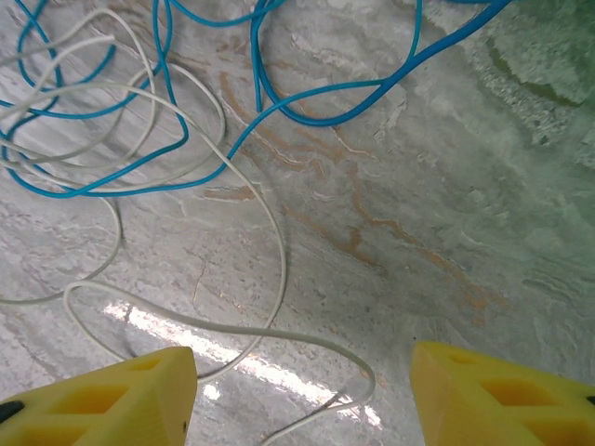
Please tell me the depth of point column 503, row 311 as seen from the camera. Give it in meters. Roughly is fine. Somewhere near 0.13 m.
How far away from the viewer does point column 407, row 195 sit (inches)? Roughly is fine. Depth: 5 in.
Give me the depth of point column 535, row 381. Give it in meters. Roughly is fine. It's 0.07 m away.
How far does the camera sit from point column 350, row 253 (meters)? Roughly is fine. I'd say 0.14 m.
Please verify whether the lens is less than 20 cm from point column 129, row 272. yep
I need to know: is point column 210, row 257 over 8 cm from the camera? yep
